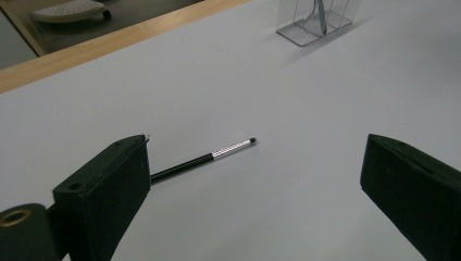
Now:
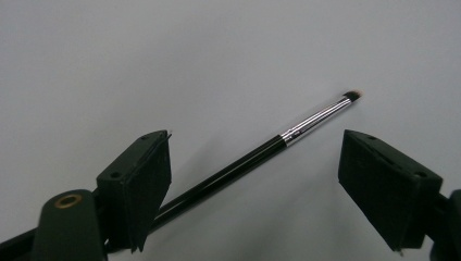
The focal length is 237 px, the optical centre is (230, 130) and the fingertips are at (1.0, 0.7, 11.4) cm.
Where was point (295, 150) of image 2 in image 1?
[217, 163]
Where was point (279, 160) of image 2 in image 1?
[208, 167]
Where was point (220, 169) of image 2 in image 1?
[170, 166]
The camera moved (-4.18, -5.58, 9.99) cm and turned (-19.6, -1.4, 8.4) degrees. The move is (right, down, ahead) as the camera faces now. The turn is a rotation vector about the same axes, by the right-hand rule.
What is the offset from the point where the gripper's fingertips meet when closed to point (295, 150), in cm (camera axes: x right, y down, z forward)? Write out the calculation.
In image 1: (217, 163)
Lens distortion: small
Without the rotation = (217, 163) rotated by (19.6, 1.4, -8.4) degrees = (222, 82)
Shift in x = 222 - 295 = -73 px
Pixels from centre = 222 - 230 = -8 px
Depth = (focal length · move right - pixels from centre · move ahead) / shift = (237 · (-4.18) - (-8) · 9.99) / (-73) = (-990.66 - (-79.92)) / (-73) = -910.74 / (-73) = 12.5 cm
Right of the camera = (x - centre x) · depth / focal length = (295 - 230) · 12.5 / 237 = 3.4 cm
Down from the camera = (y - centre y) · depth / focal length = (150 - 130) · 12.5 / 237 = 1.1 cm
From the fingertips = (right, down, depth) - fingertips = (3.4, 1.1, 12.5) - (1.0, 0.7, 11.4) = (2.4, 0.4, 1.1) cm
Between the fingers? maybe
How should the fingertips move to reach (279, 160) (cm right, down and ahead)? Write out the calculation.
In image 1: (208, 167)
Lens distortion: small
Without the rotation = (208, 167) rotated by (19.6, 1.4, -8.4) degrees = (213, 88)
Shift in y = 88 - 160 = -72 px
Pixels from centre = 88 - 130 = -42 px
Depth = (focal length · move down - pixels from centre · move ahead) / shift = (237 · (-5.58) - (-42) · 9.99) / (-72) = (-1322.46 - (-419.58)) / (-72) = -902.88 / (-72) = 12.5 cm
Right of the camera = (x - centre x) · depth / focal length = (279 - 230) · 12.5 / 237 = 2.6 cm
Down from the camera = (y - centre y) · depth / focal length = (160 - 130) · 12.5 / 237 = 1.6 cm
From the fingertips = (right, down, depth) - fingertips = (2.6, 1.6, 12.5) - (1.0, 0.7, 11.4) = (1.6, 0.9, 1.1) cm
Between the fingers? maybe
